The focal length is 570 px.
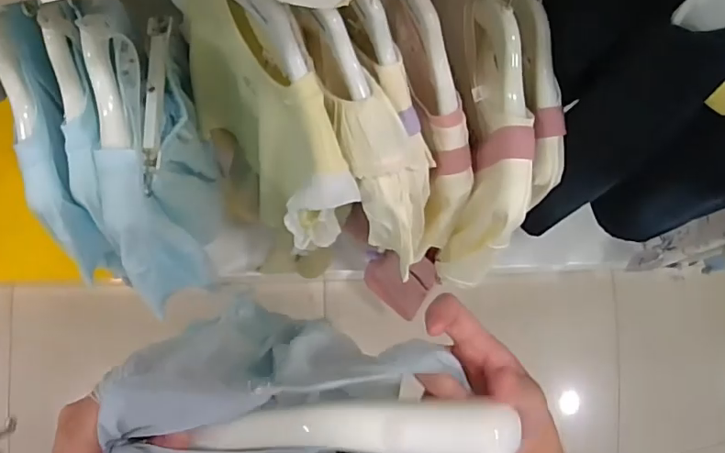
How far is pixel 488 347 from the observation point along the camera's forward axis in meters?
0.333

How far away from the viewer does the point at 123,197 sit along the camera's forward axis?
47.1cm

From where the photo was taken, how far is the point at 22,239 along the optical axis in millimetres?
1201

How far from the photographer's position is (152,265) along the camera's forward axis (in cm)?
55.5

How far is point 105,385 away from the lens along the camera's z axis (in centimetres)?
22.4

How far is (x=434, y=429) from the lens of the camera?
277mm

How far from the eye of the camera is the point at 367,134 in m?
0.497

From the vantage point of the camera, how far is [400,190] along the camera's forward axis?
519 mm

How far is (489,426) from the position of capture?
28.7 centimetres
